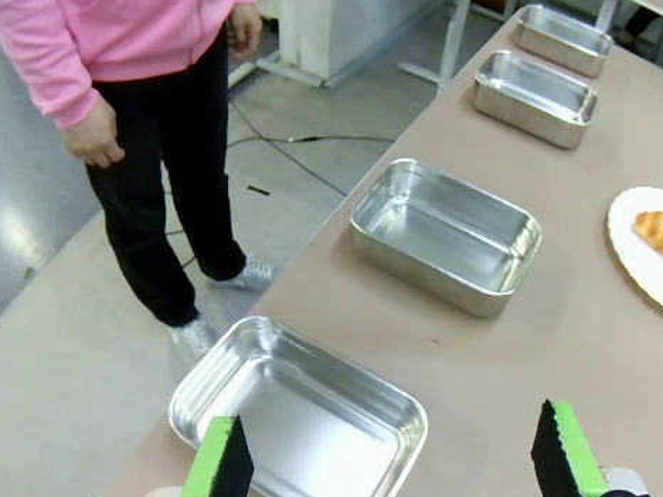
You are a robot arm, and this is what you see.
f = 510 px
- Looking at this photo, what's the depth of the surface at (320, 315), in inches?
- In this image, the depth of the surface at (320, 315) is roughly 19.8 inches.
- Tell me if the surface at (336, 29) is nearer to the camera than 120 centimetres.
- no
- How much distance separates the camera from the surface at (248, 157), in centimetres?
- From where the picture was taken, the surface at (248, 157) is about 199.0 centimetres away.
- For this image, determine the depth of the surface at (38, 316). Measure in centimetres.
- The depth of the surface at (38, 316) is 145.2 centimetres.
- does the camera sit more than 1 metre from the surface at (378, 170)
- no
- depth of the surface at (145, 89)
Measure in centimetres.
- Relative to the camera, the surface at (145, 89) sits at a depth of 77.0 centimetres.
